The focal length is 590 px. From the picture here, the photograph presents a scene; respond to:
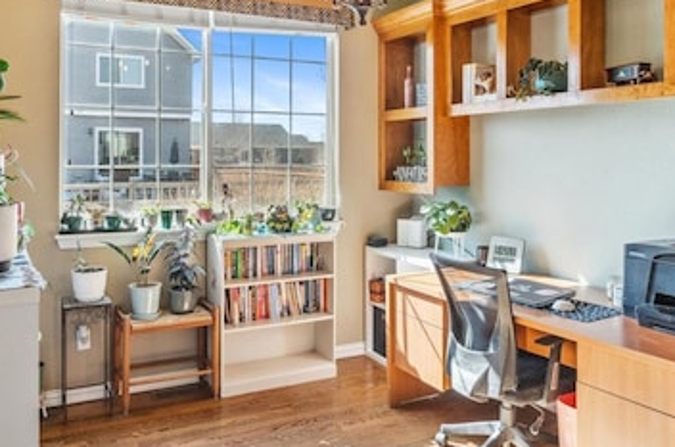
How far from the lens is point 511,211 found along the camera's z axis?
3720mm

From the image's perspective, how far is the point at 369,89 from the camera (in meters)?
4.30

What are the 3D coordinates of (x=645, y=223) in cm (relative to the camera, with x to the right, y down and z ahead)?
(147, -2, 298)

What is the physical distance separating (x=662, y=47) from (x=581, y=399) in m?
1.65

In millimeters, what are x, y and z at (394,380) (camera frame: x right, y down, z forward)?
(315, 891, 3600)

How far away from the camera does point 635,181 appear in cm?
299

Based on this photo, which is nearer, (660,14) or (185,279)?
(660,14)

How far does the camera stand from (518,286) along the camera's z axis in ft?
10.5

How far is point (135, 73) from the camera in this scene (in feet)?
11.7

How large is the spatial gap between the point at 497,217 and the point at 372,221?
95 cm

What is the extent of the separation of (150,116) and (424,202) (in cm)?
202

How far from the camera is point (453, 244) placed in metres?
4.07

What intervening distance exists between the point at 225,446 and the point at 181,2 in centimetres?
252

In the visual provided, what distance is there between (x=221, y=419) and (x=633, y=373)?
209 centimetres

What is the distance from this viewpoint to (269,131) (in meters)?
4.03

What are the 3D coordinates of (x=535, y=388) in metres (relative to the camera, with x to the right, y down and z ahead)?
(0.88, 0.72, 2.82)

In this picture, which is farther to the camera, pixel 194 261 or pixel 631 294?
pixel 194 261

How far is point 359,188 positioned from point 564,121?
151 centimetres

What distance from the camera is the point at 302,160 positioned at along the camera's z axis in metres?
4.18

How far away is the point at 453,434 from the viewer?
3.20m
